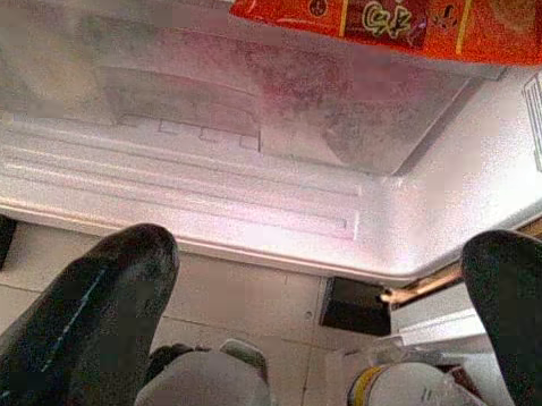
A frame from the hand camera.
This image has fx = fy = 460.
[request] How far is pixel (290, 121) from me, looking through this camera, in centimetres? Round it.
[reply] 50 centimetres
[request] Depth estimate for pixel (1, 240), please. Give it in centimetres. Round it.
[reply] 60 centimetres
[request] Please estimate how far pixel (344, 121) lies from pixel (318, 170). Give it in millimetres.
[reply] 111 millimetres
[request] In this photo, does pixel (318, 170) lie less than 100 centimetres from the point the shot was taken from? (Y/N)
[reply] Y
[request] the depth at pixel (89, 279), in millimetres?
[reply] 72 millimetres
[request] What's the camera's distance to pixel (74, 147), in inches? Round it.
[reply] 22 inches
